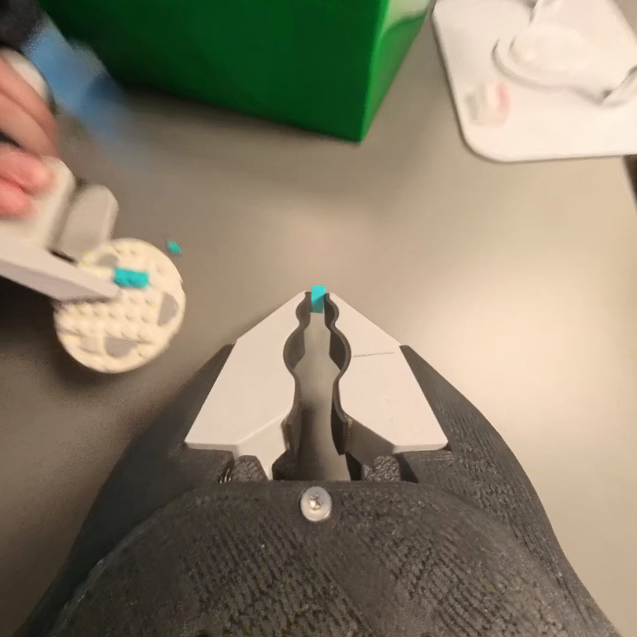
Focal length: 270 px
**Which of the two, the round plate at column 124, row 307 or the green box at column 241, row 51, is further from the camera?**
the green box

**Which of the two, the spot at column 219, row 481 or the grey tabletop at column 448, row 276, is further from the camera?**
the grey tabletop at column 448, row 276

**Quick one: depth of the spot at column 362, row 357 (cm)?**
roughly 9.0 cm

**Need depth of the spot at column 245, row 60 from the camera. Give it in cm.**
roughly 19.5 cm

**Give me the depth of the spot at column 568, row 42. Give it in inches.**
roughly 9.5 in

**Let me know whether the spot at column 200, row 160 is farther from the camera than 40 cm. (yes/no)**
no

